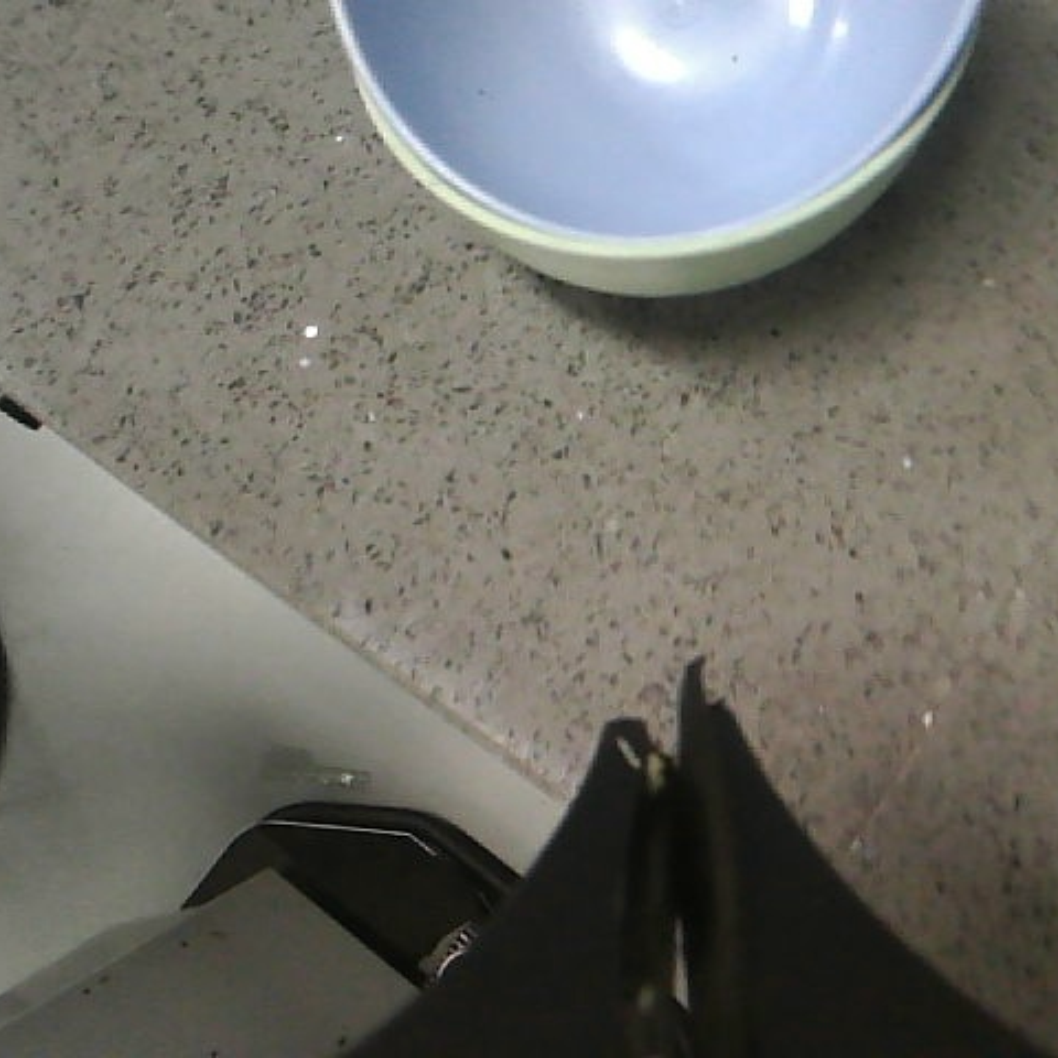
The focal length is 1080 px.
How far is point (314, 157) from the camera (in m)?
0.285
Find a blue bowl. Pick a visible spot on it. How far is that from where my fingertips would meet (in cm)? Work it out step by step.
Where the fingertips would meet: pixel (673, 798), depth ≈ 11.7 cm
Blue bowl: pixel (594, 120), depth ≈ 25.9 cm
Ahead = object depth - fingertip depth = 25.9 - 11.7 = 14.2 cm
Right of the fingertips ≈ -1.8 cm
Down from the fingertips ≈ -12.4 cm
Straight-line distance = √(ahead² + right² + down²) = √(14.2² + (-1.8)² + (-12.4)²) = 18.9 cm
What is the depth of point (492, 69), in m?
0.244
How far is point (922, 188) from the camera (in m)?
0.262
